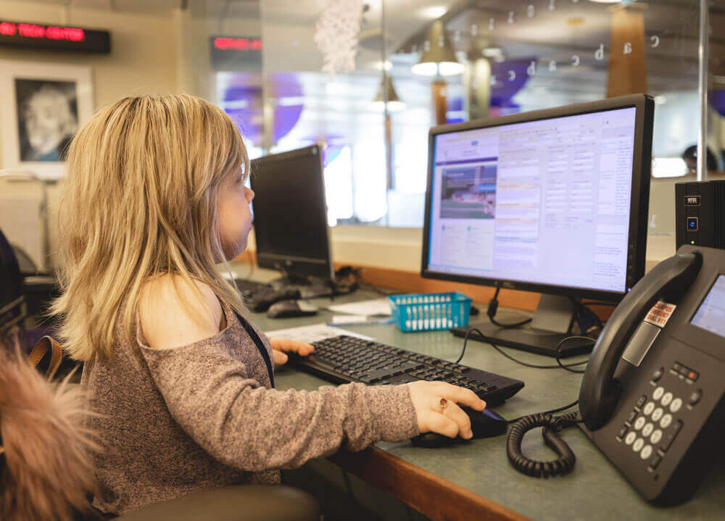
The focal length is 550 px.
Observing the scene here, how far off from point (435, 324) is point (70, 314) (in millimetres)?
772

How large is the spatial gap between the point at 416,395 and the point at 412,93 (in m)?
1.74

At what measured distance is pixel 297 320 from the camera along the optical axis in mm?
1455

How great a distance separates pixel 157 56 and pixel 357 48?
258cm

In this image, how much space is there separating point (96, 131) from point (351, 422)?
0.49m

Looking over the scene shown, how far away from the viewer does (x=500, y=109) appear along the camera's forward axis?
193cm

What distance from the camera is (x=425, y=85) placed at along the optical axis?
215cm

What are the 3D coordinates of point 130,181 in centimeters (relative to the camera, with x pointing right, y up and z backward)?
(-29, 10, -69)

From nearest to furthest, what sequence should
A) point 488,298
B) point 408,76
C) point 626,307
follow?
point 626,307 < point 488,298 < point 408,76

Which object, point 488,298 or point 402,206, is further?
point 402,206

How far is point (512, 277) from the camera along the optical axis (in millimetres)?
1116

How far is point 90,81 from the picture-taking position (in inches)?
159

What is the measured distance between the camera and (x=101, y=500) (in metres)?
0.69

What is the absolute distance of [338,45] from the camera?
242 cm

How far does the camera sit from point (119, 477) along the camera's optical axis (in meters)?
0.69

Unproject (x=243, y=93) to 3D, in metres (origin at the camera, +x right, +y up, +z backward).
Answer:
(-0.79, 1.11, -3.63)

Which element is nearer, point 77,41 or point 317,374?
point 317,374

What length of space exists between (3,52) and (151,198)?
4099mm

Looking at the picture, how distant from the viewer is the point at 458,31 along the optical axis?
2.05m

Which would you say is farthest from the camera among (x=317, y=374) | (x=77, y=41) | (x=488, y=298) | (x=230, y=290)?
(x=77, y=41)

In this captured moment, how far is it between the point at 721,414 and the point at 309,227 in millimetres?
1387

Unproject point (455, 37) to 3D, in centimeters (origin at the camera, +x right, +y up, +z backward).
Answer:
(35, 84, -207)

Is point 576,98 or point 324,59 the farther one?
point 324,59
